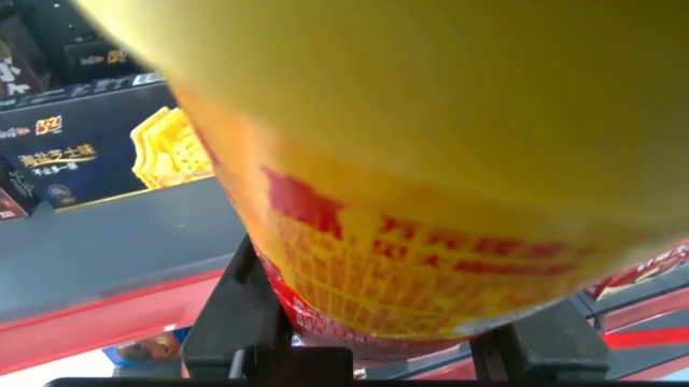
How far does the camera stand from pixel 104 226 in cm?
31.6

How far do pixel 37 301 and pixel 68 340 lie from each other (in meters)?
0.038

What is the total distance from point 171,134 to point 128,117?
35mm

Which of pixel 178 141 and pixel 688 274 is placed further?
pixel 688 274

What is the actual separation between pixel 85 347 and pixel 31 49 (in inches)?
12.25

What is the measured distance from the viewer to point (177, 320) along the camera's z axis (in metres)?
0.278

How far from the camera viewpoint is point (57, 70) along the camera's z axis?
15.27 inches

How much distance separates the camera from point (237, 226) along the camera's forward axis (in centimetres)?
30.8

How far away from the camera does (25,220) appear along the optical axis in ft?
1.079

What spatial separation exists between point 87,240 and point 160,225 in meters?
0.063

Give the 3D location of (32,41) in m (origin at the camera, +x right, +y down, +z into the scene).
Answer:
(-0.324, -0.164, 0.368)

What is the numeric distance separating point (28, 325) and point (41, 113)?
16.0 centimetres

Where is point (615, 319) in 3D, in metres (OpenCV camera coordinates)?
(0.514, 0.231, 0.658)

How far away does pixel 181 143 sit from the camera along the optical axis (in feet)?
1.048

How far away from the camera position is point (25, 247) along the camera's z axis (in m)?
0.305

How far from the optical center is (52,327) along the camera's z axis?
0.259 metres

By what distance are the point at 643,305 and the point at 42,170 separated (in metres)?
0.929

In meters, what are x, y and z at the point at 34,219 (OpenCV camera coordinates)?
(-0.288, 0.021, 0.328)

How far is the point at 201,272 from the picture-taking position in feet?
0.904

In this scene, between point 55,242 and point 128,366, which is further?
point 128,366

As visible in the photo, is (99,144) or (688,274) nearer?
(99,144)
